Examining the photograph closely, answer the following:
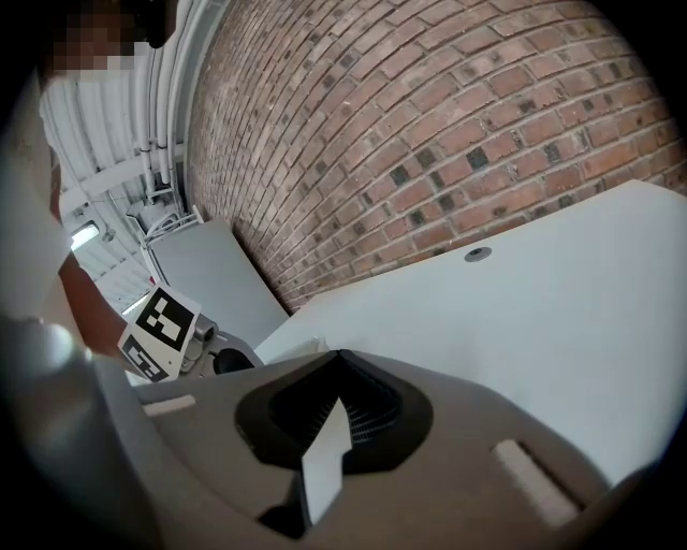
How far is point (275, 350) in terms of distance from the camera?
463 millimetres

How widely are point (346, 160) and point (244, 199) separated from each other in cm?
67.5

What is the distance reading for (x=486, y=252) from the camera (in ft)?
0.851

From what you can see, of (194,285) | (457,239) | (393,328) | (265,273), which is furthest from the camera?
(265,273)

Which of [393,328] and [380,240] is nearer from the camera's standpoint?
[393,328]

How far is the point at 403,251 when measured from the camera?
46.5cm

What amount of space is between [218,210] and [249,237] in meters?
0.475

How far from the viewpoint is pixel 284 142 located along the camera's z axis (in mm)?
471

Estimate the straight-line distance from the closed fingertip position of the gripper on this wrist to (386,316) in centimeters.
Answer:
21.9

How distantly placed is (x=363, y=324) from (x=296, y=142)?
1.955 feet

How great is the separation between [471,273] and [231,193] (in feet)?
3.930

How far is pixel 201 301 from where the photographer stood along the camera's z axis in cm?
70.0

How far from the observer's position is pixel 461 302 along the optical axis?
21.0 centimetres

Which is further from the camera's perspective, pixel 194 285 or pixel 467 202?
pixel 194 285

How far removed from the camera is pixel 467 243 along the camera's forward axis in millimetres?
350

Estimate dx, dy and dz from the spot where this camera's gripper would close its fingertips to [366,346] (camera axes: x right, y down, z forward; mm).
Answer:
(45, 73, 153)

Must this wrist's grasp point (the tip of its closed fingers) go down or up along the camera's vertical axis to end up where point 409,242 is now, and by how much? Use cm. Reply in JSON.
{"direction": "up", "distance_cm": 13.9}

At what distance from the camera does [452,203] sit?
328mm

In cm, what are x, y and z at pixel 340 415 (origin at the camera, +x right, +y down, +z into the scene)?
(-0.4, 17.4, 16.0)

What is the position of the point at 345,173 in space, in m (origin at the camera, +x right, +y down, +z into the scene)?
(0.002, -0.290, 0.433)

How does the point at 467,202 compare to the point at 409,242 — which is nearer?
the point at 467,202

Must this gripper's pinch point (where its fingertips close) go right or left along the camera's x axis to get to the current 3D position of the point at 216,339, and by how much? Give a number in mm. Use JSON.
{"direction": "left", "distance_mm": 166}

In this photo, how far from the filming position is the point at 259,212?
755mm

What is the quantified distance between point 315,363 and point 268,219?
807 millimetres

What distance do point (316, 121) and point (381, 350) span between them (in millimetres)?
610

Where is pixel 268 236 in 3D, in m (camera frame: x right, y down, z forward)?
(-0.406, -0.191, 0.816)

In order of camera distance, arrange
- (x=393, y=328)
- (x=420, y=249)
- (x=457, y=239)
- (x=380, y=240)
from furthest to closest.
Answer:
(x=380, y=240)
(x=420, y=249)
(x=457, y=239)
(x=393, y=328)
